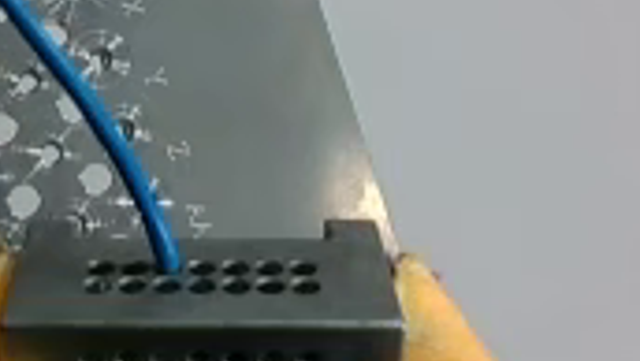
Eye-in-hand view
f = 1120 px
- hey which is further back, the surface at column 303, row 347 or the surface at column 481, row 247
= surface at column 481, row 247
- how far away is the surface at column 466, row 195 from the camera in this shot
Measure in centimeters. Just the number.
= 32.7
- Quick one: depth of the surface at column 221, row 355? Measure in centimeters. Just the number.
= 11.3
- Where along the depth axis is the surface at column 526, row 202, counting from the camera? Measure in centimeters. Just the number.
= 33.1
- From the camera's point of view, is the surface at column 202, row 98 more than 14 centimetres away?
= yes
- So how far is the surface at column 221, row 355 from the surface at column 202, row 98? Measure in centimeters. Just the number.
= 18.8
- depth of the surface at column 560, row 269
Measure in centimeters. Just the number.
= 33.3
